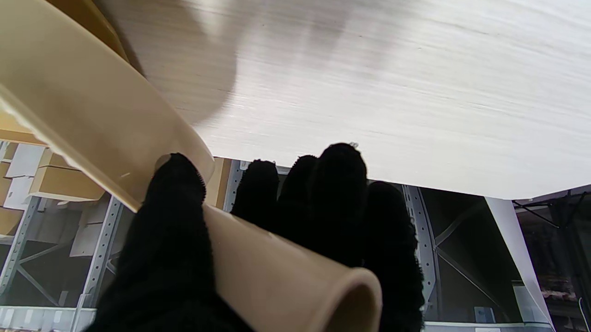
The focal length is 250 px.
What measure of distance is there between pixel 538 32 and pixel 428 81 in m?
0.061

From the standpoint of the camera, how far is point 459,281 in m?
0.442

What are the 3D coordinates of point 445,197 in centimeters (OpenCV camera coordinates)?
(31.5, 5.1, 49.4)

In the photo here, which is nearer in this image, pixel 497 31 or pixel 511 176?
pixel 497 31

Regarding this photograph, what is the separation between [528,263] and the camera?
1.512ft

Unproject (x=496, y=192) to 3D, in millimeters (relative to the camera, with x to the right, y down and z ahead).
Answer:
(322, 32, 381)

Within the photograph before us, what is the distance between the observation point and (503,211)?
488mm

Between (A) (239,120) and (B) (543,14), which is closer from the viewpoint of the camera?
(B) (543,14)

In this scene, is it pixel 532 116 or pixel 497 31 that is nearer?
pixel 497 31

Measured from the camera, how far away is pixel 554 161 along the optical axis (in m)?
0.278

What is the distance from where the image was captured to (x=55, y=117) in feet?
0.303

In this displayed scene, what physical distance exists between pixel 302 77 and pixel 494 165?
0.881ft

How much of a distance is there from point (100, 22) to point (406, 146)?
0.930 ft

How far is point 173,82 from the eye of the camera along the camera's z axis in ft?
0.694

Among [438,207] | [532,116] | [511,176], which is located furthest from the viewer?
[438,207]

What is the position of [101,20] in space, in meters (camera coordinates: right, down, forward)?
(-0.112, -0.092, 0.152)

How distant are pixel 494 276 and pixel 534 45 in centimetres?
46.0

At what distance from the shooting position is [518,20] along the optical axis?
0.139 m

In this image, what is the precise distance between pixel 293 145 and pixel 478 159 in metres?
0.216

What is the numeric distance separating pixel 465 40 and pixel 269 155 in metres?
0.227

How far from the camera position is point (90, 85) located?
0.333 ft

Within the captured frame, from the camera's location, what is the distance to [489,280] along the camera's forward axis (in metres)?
0.447

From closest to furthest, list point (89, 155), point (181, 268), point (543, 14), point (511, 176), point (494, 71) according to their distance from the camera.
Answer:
1. point (181, 268)
2. point (89, 155)
3. point (543, 14)
4. point (494, 71)
5. point (511, 176)
